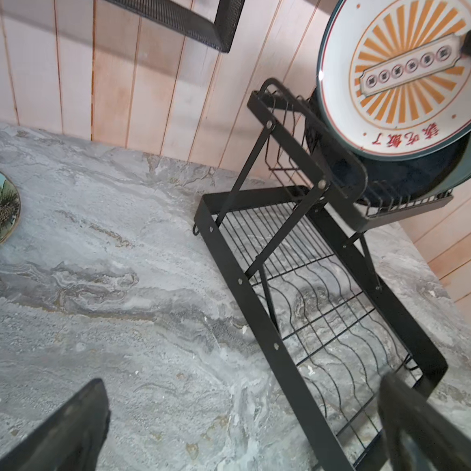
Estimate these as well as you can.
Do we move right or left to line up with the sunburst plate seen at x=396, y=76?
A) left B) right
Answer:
B
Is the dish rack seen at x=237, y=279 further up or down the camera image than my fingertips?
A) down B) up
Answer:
B
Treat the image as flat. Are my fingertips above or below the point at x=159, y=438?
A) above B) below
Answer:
A
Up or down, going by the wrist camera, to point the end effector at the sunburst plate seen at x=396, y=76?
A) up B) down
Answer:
A
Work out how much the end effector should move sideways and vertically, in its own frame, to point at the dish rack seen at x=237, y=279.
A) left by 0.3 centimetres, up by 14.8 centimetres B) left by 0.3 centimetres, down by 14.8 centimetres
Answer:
B
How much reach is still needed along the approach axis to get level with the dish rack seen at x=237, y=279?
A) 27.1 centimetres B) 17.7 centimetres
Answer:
A
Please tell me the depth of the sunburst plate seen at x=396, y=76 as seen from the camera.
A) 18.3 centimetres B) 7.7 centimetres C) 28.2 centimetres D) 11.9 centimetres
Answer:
C
